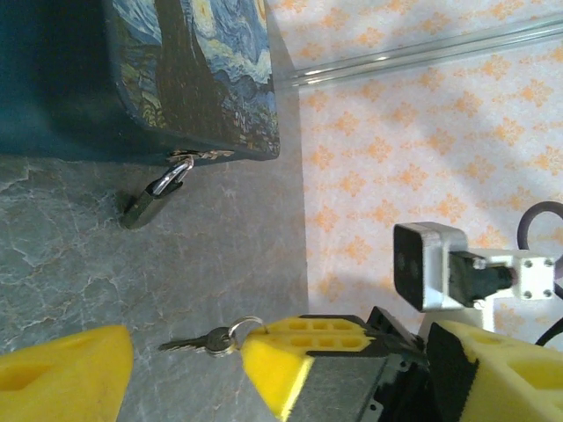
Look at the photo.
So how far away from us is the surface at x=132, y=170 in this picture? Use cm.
21.0cm
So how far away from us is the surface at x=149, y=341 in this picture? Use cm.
21.0cm
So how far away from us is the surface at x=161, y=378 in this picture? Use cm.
21.8cm
